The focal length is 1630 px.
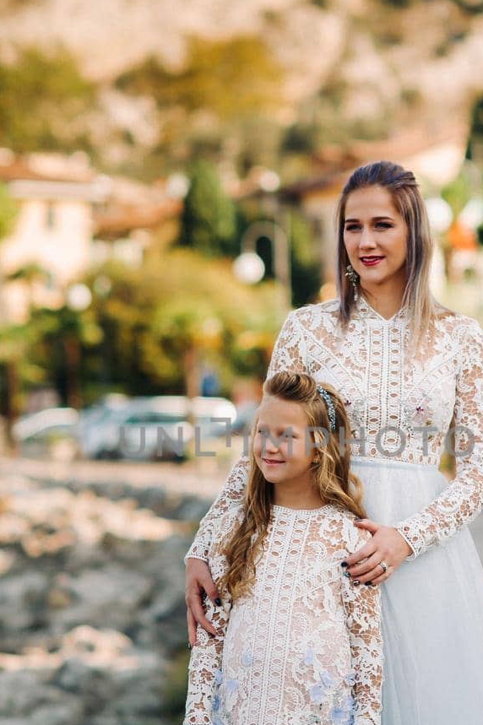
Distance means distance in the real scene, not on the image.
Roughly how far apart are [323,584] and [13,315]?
65.2m

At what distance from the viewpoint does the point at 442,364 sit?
4.15 meters

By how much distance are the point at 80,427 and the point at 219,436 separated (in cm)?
3709

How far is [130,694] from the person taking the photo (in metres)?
12.4

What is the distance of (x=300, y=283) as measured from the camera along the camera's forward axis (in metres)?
63.1

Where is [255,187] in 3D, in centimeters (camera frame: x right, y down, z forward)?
(63, -777, 7310)

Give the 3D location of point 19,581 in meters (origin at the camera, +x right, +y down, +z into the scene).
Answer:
(-3.05, 3.02, 22.49)

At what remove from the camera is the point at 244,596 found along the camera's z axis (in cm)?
400

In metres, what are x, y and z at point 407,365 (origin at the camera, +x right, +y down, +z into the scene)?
(0.42, 0.01, 4.15)

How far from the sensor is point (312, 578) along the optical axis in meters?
3.93

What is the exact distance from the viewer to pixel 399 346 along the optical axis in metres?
4.16

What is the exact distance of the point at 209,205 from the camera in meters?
64.6

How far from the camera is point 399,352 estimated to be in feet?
13.6

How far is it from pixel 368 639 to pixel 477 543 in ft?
55.6

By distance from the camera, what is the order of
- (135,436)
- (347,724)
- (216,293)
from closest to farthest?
(347,724), (135,436), (216,293)

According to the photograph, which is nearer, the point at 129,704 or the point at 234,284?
the point at 129,704

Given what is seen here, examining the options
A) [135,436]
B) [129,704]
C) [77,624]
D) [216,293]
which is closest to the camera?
[129,704]

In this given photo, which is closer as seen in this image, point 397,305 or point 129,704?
point 397,305

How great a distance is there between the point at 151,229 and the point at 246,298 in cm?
1960

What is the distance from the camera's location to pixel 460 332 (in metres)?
4.20

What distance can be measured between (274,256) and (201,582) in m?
62.0

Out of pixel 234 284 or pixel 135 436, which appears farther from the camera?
pixel 234 284

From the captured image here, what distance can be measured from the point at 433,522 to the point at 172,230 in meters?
66.9
